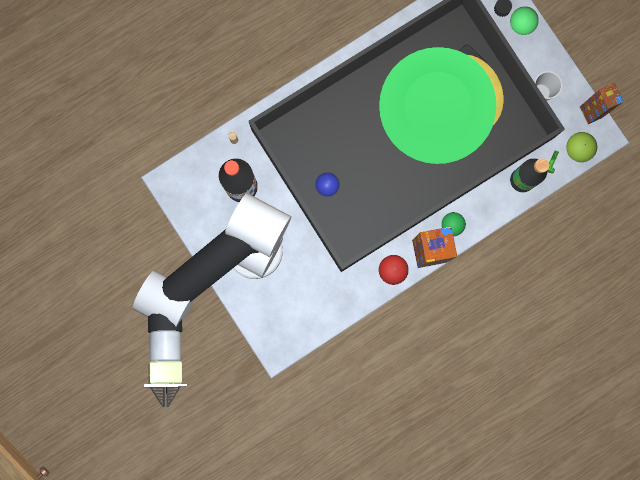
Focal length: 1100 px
Depth reading at the ball located at <327, 184>? Answer in a sentence. The ball located at <327, 184> appears at a camera distance of 8.3 feet.
Camera distance of pixel <595, 100>? Tell me briefly. The depth of pixel <595, 100> is 8.2 feet.
Compute the norm of the vector from the bottle located at <237, 179> to the ball located at <327, 184>. Answer in a sentence. The real-world distance between the bottle located at <237, 179> and the ball located at <327, 184> is approximately 0.9 feet.
